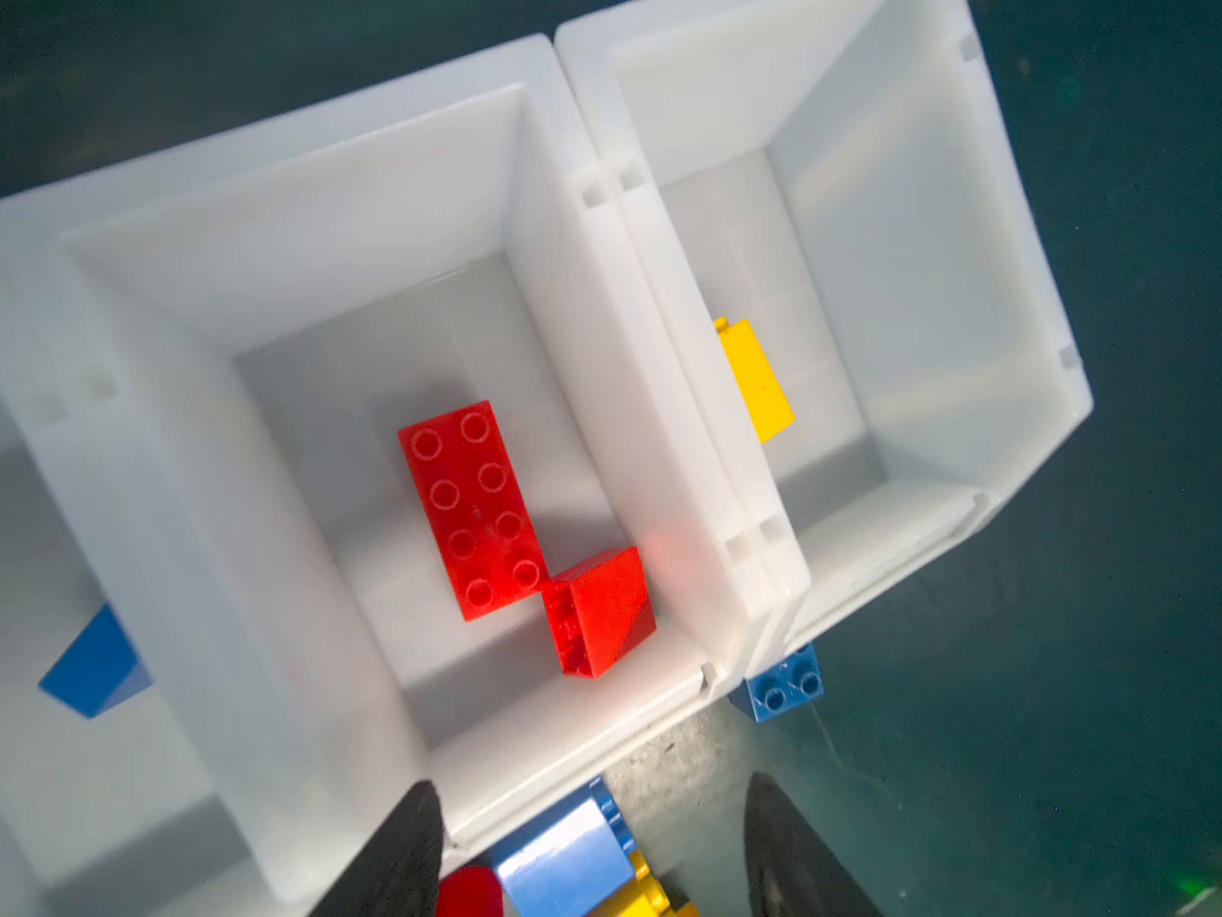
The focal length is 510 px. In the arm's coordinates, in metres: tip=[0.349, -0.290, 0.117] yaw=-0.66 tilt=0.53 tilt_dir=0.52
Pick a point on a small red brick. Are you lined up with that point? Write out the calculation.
Small red brick: pixel (599, 612)
Spot straight below the gripper: (527, 634)
Offset right in the picture ≈ 0.022 m
Offset up in the picture ≈ 0.012 m
Picture right, in the arm's axes = (cos(yaw), sin(yaw)) = (cos(-0.66), sin(-0.66)) = (0.790, -0.613)
Picture up, in the arm's axes = (-sin(yaw), cos(yaw)) = (0.613, 0.790)
Move = offset right · picture right + offset up · picture up = 0.022 · (0.790, -0.613) + 0.012 · (0.613, 0.790) = (0.025, -0.004) m
Goal = tip + move = (0.349, -0.290) + (0.025, -0.004) = (0.374, -0.294) m
Distance to move = √(0.025² + (-0.004)²) = 0.025 m
Lined up (within 0.02 m)? 0.025 ≥ 0.02, so no
